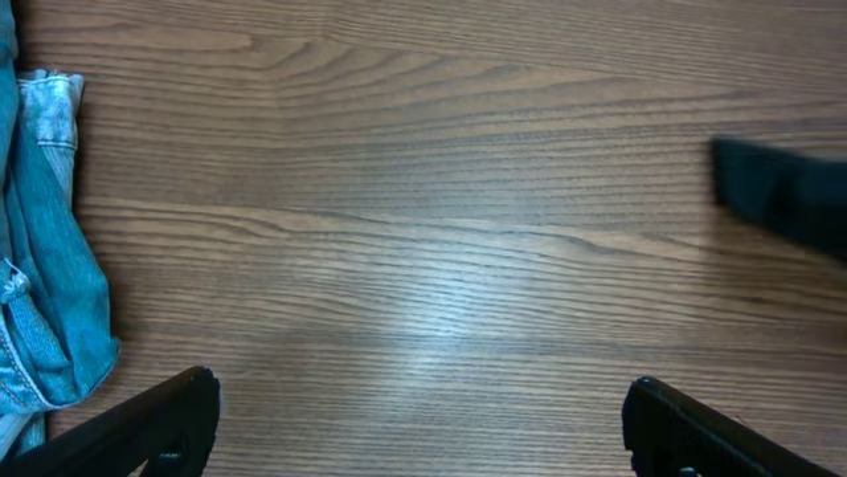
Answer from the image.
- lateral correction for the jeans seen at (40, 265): left
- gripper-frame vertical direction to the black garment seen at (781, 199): down
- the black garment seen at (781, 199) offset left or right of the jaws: right by 9.4 in
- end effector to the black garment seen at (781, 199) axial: 7.8 in
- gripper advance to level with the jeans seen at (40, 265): 4.3 in
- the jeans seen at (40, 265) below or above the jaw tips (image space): above
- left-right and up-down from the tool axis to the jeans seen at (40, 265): left by 7.4 in, down by 1.2 in
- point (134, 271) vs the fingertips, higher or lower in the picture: higher
